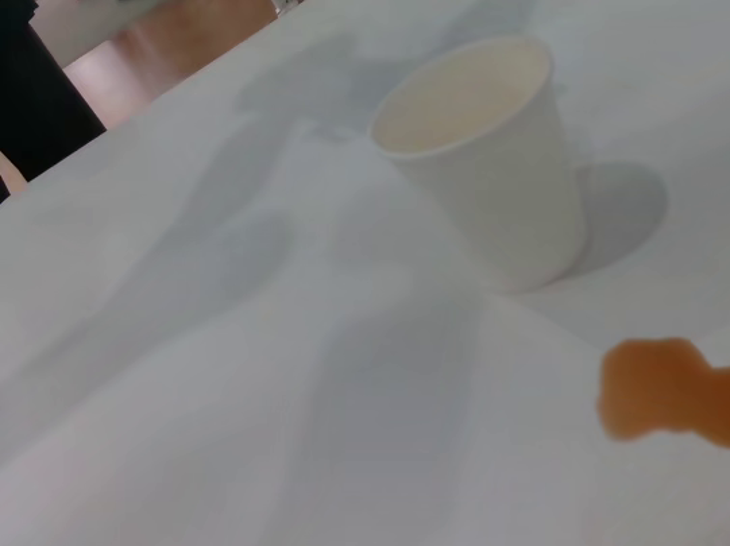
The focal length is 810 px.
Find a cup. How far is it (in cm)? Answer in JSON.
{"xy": [486, 154], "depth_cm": 29.1}
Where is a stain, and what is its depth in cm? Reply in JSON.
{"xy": [687, 391], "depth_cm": 27.3}
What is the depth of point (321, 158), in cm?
50.7
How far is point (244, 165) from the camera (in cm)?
54.6
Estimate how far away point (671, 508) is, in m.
0.247
